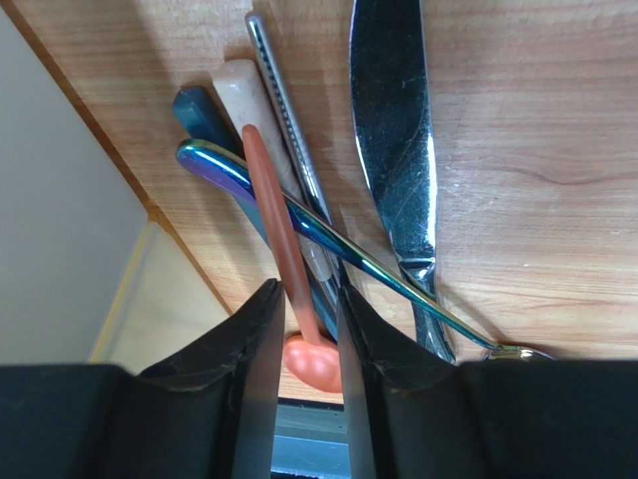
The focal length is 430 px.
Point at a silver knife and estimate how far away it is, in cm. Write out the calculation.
Pixel: (391, 110)
Edges: (358, 153), (433, 146)
Apparent size = sqrt((433 - 358)^2 + (153 - 146)^2) = 75 px
True size ≈ 1.6 cm
Depth = focal length * true size / apparent size = 430 * 1.6 / 75 = 9.2 cm
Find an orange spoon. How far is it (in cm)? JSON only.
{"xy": [312, 356], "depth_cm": 19.8}
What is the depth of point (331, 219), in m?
0.12
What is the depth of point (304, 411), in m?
0.34
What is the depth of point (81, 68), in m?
0.09
